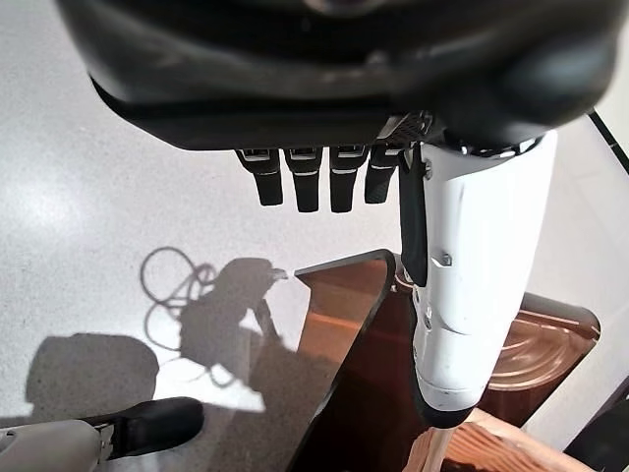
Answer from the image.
The estimated depth of the spot at pixel x=15, y=196 from the camera is 0.512m.
Measured from the camera, the spot at pixel x=600, y=169 is 1.226m away.
The distance of the spot at pixel x=105, y=335 from the spot at pixel x=600, y=169 is about 1.653m.
Measured point to point, the spot at pixel x=563, y=135 and the spot at pixel x=67, y=61 are 1.586m apart.
The spot at pixel x=383, y=255 lies at roughly 0.292m from the camera.
When the spot at pixel x=563, y=135 and the spot at pixel x=105, y=335 are compared by distance to the camera, the closer is the spot at pixel x=105, y=335.
The photo places the spot at pixel x=118, y=212 at a depth of 0.555m.
